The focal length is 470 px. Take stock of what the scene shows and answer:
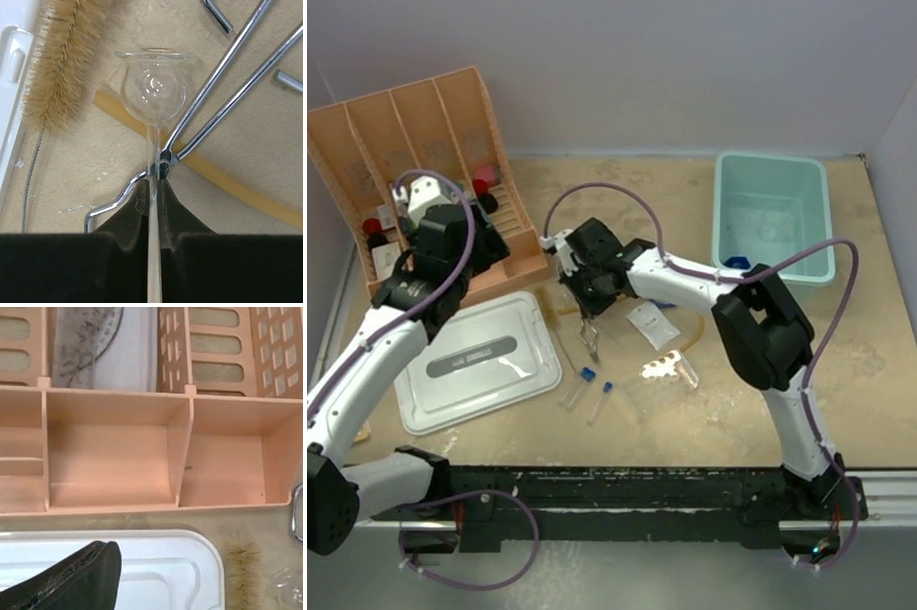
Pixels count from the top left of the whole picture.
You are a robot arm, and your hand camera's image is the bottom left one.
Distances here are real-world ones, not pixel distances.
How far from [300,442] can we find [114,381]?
13.1cm

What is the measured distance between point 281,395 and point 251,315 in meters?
0.09

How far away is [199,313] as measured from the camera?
38.6cm

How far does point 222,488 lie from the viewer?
14.14 inches

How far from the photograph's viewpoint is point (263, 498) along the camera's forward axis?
1.186 ft

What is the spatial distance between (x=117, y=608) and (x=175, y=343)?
0.588 feet

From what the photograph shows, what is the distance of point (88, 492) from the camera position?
12.54 inches

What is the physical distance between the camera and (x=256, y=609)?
34.7 centimetres

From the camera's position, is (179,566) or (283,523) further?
(283,523)

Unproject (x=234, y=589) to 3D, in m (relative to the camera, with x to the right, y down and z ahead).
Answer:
(0.062, 0.098, 0.344)

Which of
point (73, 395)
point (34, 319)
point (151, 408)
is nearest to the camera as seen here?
point (73, 395)

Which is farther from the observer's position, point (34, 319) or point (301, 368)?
point (34, 319)

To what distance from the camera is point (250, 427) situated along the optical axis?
0.34 metres

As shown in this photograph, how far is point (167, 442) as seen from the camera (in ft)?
1.08

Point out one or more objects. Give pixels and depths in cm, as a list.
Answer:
- bristle brush [244,599]: 34.6 cm

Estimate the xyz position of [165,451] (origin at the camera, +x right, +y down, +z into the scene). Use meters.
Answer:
(0.011, -0.005, 0.332)

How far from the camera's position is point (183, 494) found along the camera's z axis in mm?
353

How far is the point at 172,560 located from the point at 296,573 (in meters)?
0.10
